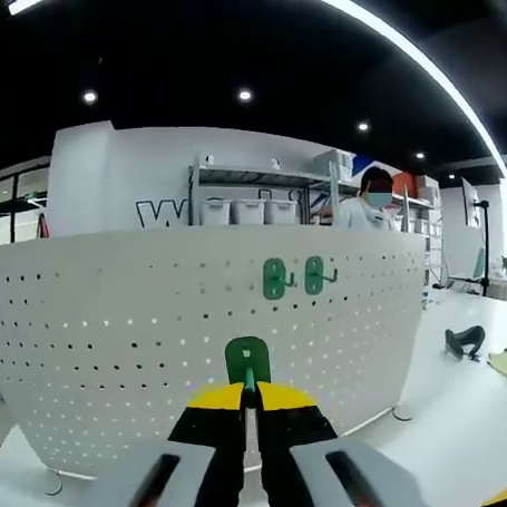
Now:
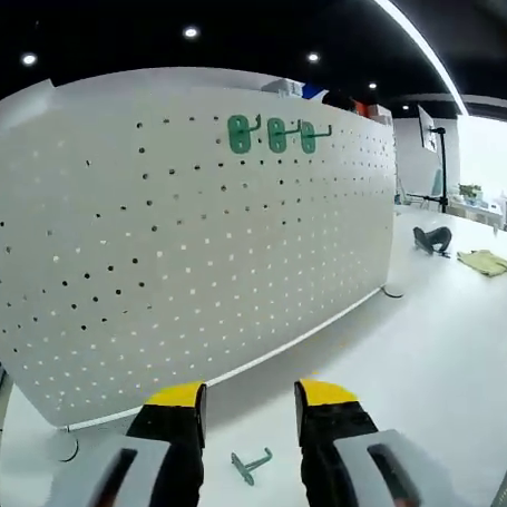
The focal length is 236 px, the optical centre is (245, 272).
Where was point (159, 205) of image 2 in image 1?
[144, 349]
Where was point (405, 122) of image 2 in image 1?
[451, 192]
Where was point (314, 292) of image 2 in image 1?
hidden
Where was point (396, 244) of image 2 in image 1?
[425, 346]
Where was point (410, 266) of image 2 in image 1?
[432, 377]
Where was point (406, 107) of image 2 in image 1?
[452, 176]
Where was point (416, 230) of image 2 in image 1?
[447, 332]
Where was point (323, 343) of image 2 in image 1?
hidden
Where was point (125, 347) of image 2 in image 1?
[112, 440]
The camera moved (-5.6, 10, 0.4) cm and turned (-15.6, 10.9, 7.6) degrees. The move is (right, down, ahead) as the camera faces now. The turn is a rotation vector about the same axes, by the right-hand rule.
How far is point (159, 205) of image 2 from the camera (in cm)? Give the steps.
In image 1: (144, 349)
Lens distortion: too large to triangulate
Depth ≈ 20.7 cm
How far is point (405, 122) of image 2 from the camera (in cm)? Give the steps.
In image 1: (451, 192)
Lens distortion: too large to triangulate
Depth ≈ 361.1 cm
